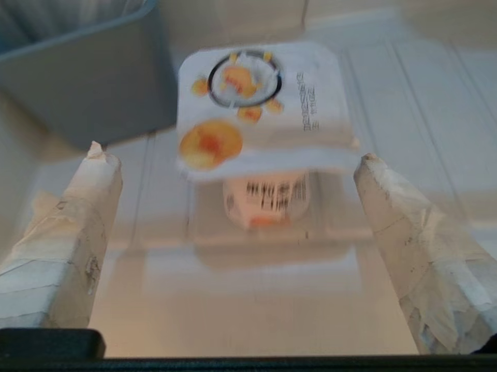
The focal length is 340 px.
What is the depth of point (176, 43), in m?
0.34
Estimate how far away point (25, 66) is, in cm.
21.1
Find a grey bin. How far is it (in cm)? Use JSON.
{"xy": [89, 78], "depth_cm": 22.8}
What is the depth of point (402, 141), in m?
0.24
